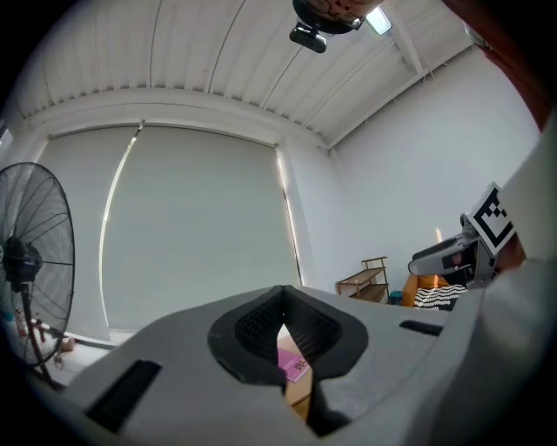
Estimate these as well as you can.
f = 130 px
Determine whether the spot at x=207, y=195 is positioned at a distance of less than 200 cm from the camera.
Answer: Yes.
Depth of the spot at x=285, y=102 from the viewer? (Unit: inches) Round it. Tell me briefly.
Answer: Measured from the camera, the spot at x=285, y=102 is 55 in away.
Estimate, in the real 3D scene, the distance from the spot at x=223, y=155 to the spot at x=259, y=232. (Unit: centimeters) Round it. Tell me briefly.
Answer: distance from the spot at x=223, y=155 to the spot at x=259, y=232 is roughly 93 cm
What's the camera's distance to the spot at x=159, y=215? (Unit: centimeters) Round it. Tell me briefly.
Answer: Relative to the camera, the spot at x=159, y=215 sits at a depth of 82 cm.
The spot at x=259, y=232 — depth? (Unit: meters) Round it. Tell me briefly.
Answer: From the viewpoint of this photo, the spot at x=259, y=232 is 1.24 m away.
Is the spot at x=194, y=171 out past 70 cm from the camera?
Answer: Yes.
